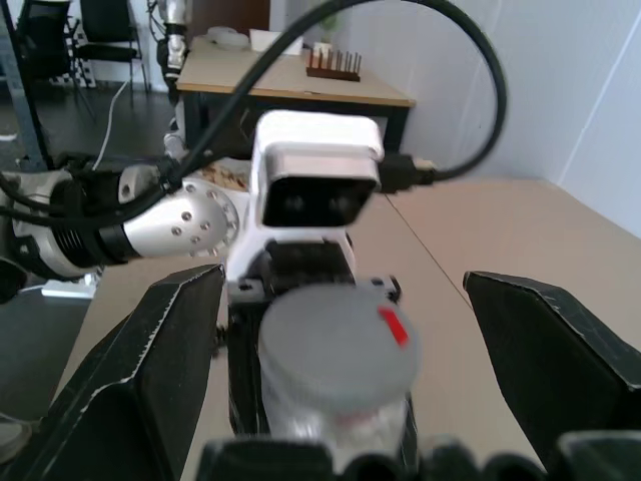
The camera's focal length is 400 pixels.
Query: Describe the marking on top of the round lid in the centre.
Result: a small red strip
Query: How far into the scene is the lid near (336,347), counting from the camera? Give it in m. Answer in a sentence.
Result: Along the camera's viewing axis, the lid near (336,347) is 0.105 m out.
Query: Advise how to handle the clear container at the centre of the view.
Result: Grip it gently around its sides and keep it upright.
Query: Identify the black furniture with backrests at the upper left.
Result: chairs
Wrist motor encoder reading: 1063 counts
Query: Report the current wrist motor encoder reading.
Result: The wrist motor encoder reads 1063 counts.
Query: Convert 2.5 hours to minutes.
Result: 150 minutes
